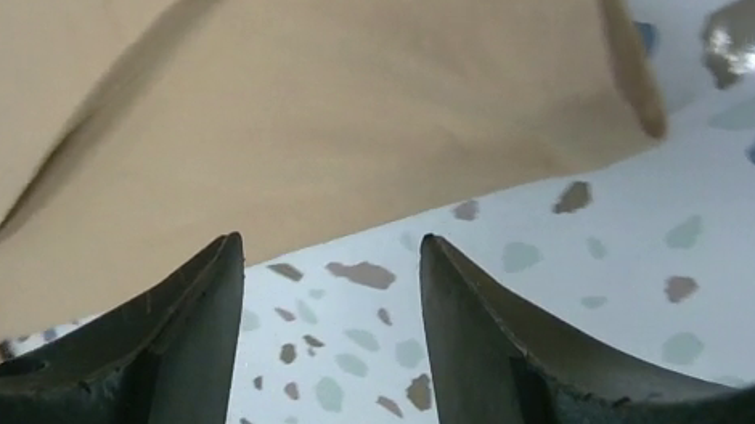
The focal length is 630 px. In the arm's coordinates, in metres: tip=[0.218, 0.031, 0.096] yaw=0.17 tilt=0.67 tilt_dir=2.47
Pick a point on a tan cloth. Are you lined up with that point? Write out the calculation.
Tan cloth: at (212, 13)
Spot straight below the gripper: (449, 132)
Gap right in the picture ~ -0.100 m
Gap up in the picture ~ 0.033 m
Picture right, in the arm's axes = (cos(yaw), sin(yaw)) = (cos(0.17), sin(0.17)) = (0.986, 0.169)
Picture up, in the arm's axes = (-sin(yaw), cos(yaw)) = (-0.169, 0.986)
Move = gap right * picture right + gap up * picture up = -0.100 * (0.986, 0.169) + 0.033 * (-0.169, 0.986) = (-0.104, 0.016) m
Target = tip + move = (0.218, 0.031) + (-0.104, 0.016) = (0.114, 0.047) m
Distance to move = sqrt((-0.104)**2 + 0.016**2) = 0.105 m
Lined up (within 0.02 m)? 0.105 >= 0.02, so no
